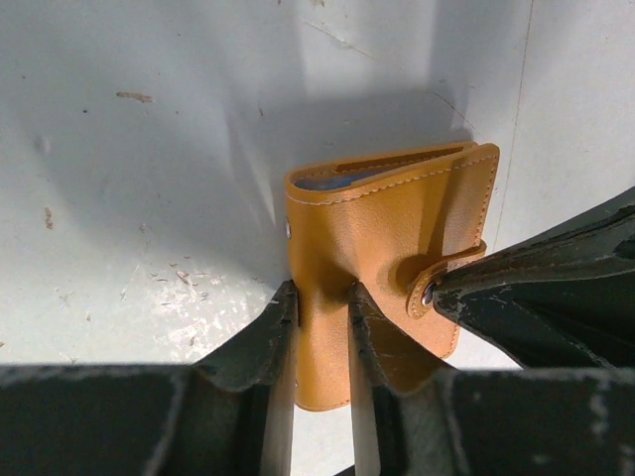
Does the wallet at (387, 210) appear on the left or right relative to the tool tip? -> Right.
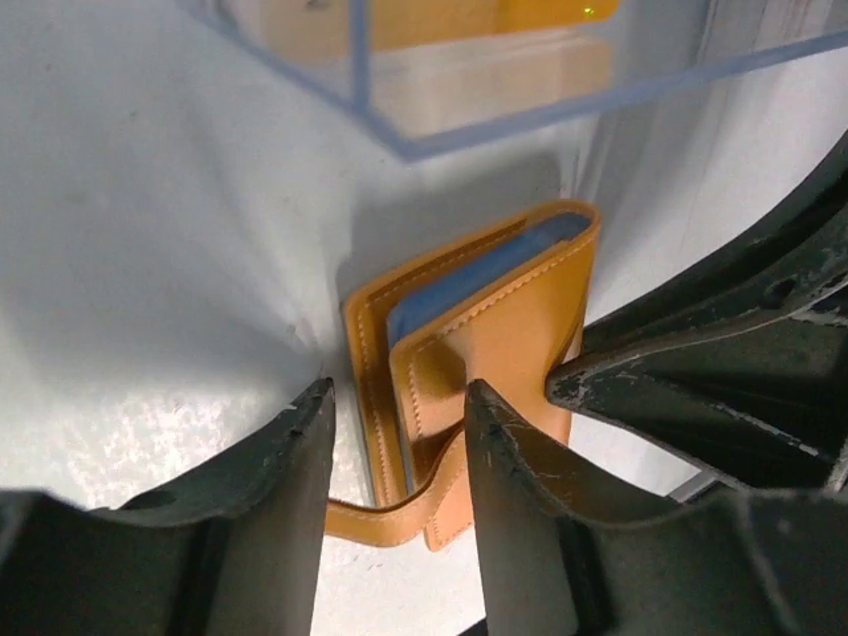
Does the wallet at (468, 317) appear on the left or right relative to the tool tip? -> Right.
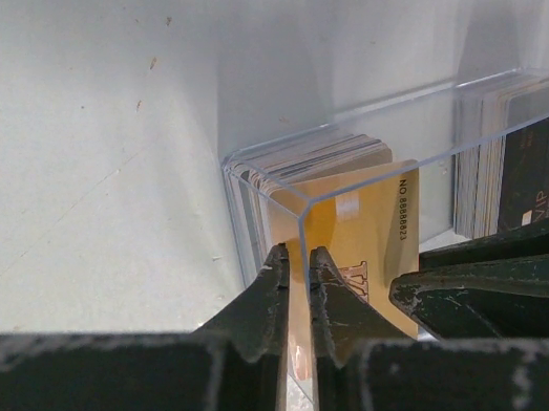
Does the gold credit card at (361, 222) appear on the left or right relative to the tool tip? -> Right.
